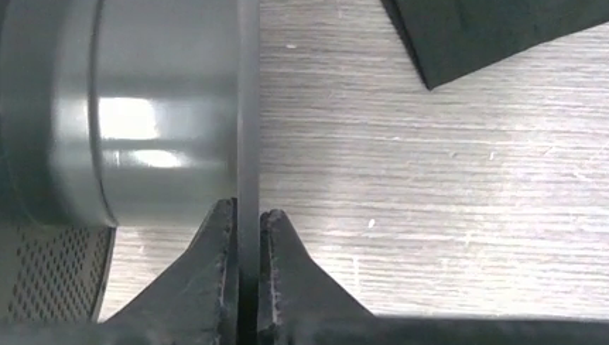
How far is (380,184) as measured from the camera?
289 millimetres

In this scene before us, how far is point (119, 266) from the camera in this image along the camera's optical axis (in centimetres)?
30.6

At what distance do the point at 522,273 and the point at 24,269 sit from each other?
21.8 cm

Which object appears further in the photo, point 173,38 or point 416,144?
point 416,144

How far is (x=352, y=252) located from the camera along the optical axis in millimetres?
294

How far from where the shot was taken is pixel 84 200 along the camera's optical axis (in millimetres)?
156

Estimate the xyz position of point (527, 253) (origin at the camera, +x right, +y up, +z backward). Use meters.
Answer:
(0.101, -0.037, -0.287)

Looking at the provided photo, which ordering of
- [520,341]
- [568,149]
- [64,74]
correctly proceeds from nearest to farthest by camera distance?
[520,341] → [64,74] → [568,149]

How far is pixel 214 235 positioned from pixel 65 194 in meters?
0.056

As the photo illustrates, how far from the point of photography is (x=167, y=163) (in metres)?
0.152

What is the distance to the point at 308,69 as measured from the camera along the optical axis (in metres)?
0.287

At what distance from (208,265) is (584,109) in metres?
0.228

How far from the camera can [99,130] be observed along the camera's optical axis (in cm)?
14.7

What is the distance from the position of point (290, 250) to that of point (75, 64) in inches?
2.93

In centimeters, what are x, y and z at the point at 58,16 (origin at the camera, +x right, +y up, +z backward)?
(-6.1, 3.9, -14.6)

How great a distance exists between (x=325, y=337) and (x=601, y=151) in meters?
0.277

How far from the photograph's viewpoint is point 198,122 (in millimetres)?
149

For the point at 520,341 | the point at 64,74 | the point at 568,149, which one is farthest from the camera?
the point at 568,149

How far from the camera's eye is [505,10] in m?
0.270

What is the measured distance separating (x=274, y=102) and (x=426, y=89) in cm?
7.0

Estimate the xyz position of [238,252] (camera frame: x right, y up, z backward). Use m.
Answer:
(-0.012, -0.014, -0.107)

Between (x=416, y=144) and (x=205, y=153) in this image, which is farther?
(x=416, y=144)

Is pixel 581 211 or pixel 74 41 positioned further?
pixel 581 211
